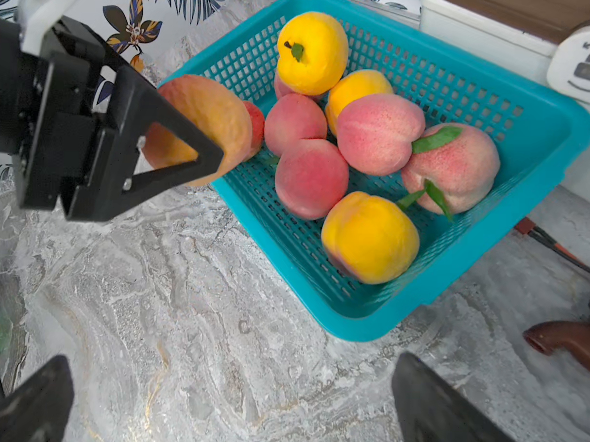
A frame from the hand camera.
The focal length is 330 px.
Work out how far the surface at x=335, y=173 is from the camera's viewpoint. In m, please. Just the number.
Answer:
0.328
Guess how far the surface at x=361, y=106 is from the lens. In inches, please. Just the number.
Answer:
12.2
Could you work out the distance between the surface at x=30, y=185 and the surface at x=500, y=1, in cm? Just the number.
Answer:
36.7
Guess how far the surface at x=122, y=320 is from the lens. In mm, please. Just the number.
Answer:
357
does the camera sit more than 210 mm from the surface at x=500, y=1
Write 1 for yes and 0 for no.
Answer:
1
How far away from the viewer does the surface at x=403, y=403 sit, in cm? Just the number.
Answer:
10.4
